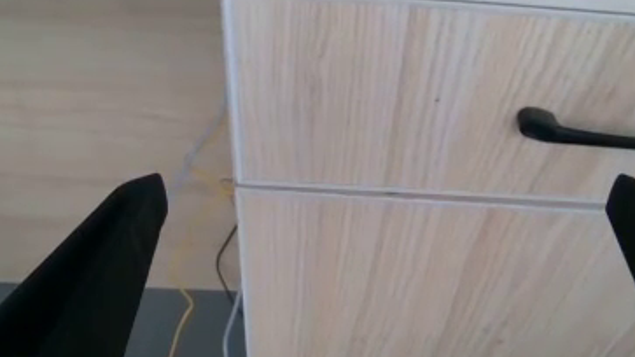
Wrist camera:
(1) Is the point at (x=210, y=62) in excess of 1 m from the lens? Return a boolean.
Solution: false
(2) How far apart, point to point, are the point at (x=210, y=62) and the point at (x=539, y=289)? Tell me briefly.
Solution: Around 0.562 m.
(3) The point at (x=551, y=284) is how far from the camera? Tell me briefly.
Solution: About 0.439 m from the camera.
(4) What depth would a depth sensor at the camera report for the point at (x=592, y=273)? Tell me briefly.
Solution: Somewhere near 0.430 m.
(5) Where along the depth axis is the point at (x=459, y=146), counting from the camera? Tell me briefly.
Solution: Maybe 0.344 m.
